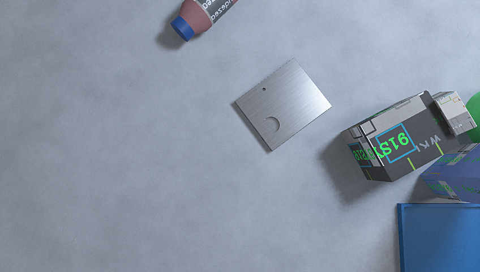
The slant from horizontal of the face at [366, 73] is 0°.
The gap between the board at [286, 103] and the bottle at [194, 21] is 9.3 cm.
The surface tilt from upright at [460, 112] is 63°.
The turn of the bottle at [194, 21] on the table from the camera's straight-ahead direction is 44°.
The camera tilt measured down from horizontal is 84°.
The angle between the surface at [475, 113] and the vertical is 1°.
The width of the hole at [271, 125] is 2.2 cm.
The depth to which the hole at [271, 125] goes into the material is 0.5 cm.
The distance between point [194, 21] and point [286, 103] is 15.2 cm.
